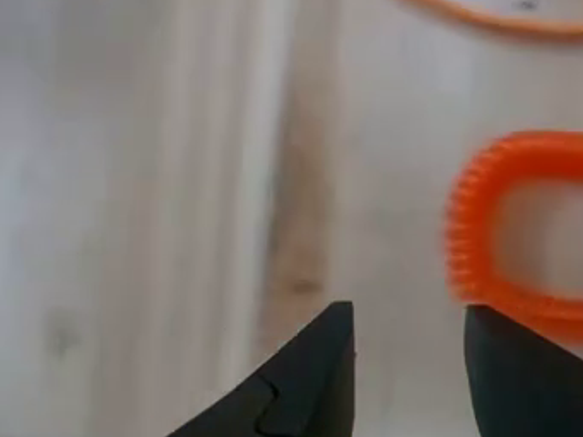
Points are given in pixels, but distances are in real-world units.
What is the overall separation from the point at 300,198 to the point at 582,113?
6.8 centimetres

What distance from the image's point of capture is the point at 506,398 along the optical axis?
78mm

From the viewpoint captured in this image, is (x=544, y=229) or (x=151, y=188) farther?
(x=151, y=188)

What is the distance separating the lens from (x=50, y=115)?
0.15 meters

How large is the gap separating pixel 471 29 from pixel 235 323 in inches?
3.51

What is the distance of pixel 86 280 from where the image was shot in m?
0.15

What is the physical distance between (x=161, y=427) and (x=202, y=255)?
4.5 cm

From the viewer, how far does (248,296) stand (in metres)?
0.14

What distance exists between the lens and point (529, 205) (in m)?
0.12

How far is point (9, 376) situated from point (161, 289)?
0.159 ft

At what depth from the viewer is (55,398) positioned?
0.15 meters

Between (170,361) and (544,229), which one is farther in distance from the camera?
(170,361)

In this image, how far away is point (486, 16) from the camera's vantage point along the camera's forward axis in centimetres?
12.3

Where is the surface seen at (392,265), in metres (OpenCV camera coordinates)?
(0.024, 0.011, 0.128)

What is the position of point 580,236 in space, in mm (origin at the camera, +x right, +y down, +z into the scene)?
(65, 4, 118)

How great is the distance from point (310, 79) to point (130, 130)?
0.155 ft

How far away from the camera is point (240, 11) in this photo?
0.454ft

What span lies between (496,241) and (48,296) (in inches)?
4.45

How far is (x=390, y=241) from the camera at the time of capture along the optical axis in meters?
0.13

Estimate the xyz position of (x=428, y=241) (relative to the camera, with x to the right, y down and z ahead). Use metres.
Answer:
(0.032, 0.005, 0.126)
